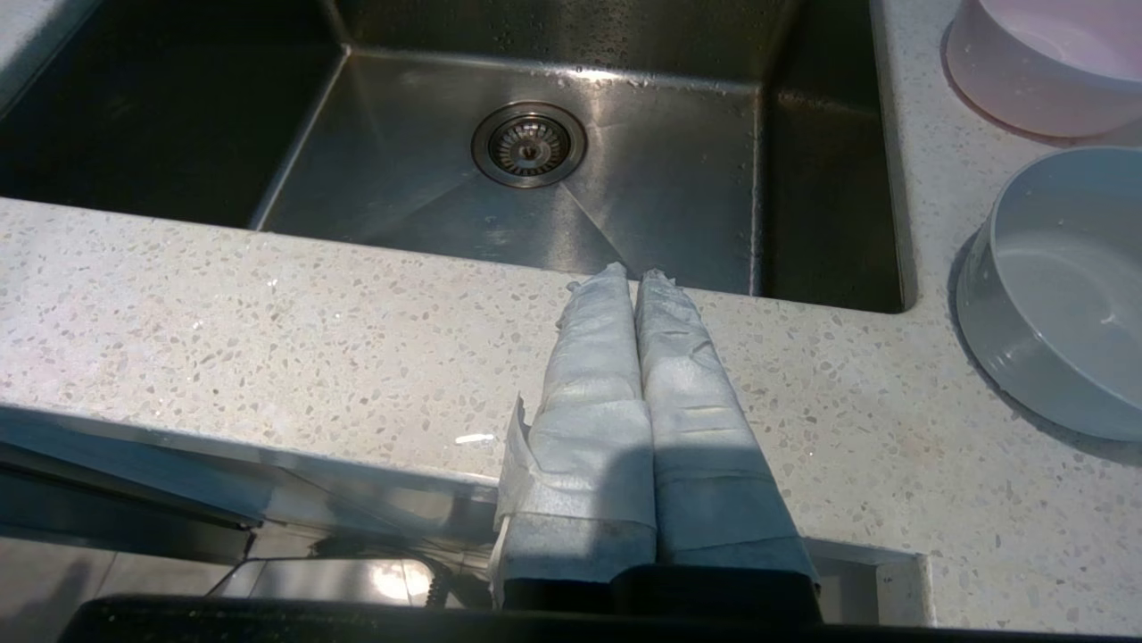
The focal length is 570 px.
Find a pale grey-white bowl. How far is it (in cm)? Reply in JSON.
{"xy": [1062, 286], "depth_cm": 25.7}
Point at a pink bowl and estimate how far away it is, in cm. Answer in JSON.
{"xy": [1048, 62], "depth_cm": 26.7}
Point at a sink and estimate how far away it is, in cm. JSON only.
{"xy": [535, 205], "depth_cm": 57.0}
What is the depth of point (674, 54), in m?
0.607
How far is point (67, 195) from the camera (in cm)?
37.5
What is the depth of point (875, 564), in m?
0.228
